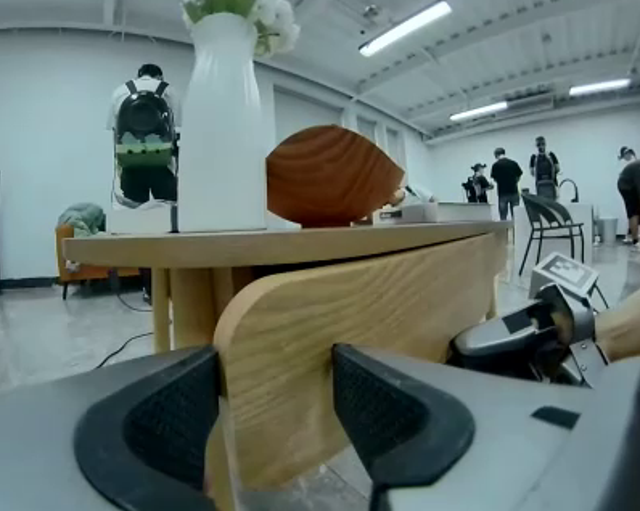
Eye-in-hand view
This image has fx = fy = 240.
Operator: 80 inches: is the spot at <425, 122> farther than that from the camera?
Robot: Yes.
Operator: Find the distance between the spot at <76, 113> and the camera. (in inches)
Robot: Its depth is about 49.6 inches.
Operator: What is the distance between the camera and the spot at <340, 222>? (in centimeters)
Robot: The spot at <340, 222> sits about 31.0 centimeters away.
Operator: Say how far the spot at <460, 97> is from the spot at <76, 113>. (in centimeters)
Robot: Just about 569.0 centimeters.
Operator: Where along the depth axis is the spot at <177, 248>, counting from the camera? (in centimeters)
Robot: I'd estimate 10.3 centimeters.
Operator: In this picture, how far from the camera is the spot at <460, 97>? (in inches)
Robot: Its depth is about 148.8 inches.
